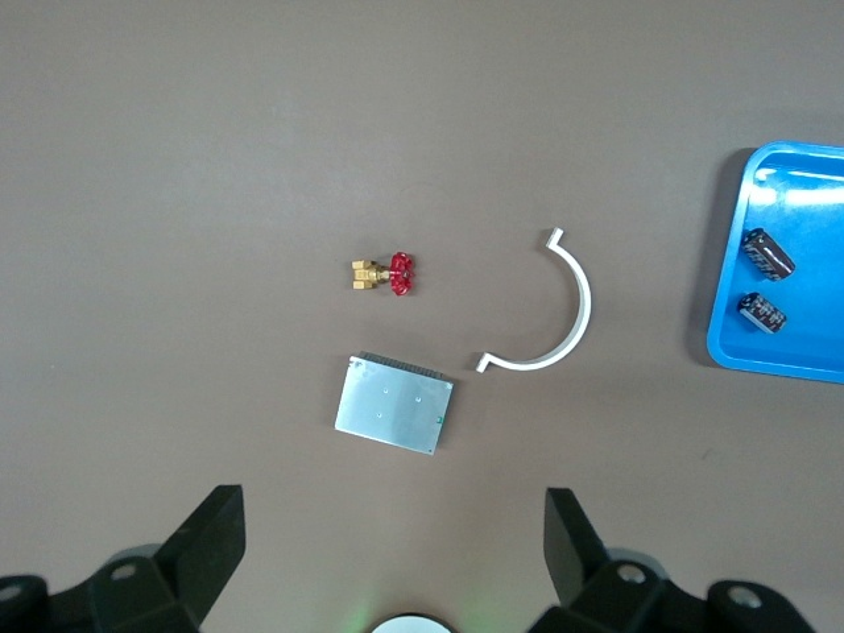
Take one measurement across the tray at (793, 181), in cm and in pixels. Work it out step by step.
True span ~ 26.6 cm
Opposite edges: (775, 143), (775, 373)
Apparent span = 373 - 143 = 230 px
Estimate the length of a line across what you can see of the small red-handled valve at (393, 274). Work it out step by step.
True span ~ 7.4 cm
Opposite edges: (354, 277), (415, 273)
Apparent span = sqrt((415 - 354)**2 + (277 - 273)**2) = 61 px
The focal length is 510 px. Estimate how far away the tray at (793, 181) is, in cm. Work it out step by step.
Distance = focal length * true span / apparent span = 510 * 26.6 / 230 = 59.0 cm
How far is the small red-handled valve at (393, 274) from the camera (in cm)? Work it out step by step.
Distance = focal length * true span / apparent span = 510 * 7.4 / 61 = 61.9 cm
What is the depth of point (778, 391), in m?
0.639
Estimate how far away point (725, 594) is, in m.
0.097
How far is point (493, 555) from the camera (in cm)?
69.9
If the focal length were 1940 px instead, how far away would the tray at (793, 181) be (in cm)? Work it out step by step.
Distance = focal length * true span / apparent span = 1940 * 26.6 / 230 = 224.4 cm
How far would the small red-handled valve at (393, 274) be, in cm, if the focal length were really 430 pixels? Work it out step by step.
Distance = focal length * true span / apparent span = 430 * 7.4 / 61 = 52.2 cm
